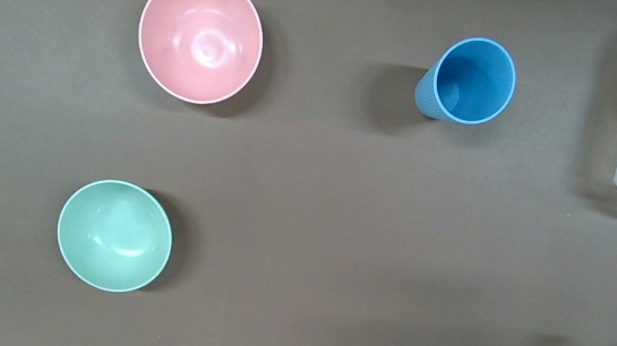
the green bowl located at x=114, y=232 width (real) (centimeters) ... 13.1
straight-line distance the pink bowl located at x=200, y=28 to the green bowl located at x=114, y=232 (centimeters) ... 27.3
